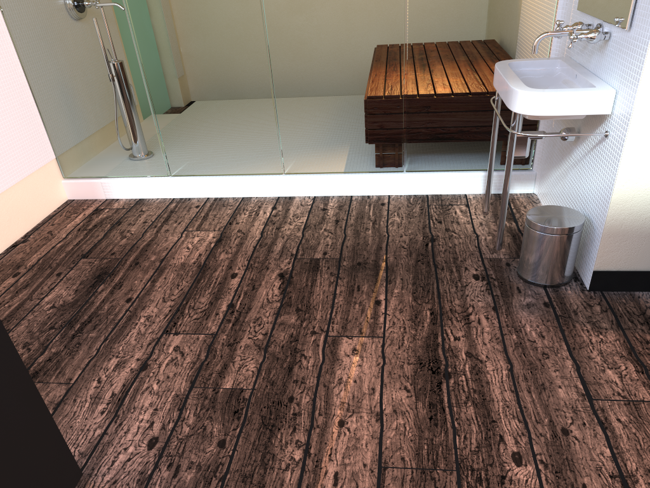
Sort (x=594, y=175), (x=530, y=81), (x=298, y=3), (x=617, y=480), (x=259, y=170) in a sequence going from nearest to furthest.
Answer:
(x=617, y=480)
(x=594, y=175)
(x=530, y=81)
(x=298, y=3)
(x=259, y=170)

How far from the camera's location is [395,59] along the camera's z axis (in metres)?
2.82

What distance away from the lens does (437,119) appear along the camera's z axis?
2.96 meters

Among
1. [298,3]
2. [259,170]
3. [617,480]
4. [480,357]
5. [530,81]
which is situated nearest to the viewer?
[617,480]

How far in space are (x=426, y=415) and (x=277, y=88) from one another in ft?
6.37

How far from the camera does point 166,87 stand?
3.02 metres

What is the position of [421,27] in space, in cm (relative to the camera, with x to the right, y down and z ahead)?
(47, -116, 273)

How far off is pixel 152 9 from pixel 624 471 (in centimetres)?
281

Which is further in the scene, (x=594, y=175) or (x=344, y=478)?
(x=594, y=175)

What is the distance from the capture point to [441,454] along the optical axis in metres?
1.61

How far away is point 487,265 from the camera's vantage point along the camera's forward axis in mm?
2467

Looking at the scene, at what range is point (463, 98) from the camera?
2889 millimetres

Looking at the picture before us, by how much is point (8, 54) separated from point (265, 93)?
1.35m

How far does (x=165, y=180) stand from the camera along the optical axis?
10.9 ft

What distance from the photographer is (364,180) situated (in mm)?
3173

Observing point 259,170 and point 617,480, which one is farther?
point 259,170

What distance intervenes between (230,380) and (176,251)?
1034 mm

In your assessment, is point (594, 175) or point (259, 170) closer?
point (594, 175)

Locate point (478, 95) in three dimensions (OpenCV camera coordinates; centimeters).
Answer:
(79, -87, 287)

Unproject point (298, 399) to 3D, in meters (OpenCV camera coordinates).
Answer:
(-0.09, 0.43, 1.83)

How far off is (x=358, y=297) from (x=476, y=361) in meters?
0.57

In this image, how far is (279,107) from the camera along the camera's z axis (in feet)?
9.90

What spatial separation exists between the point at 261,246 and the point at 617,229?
155 cm
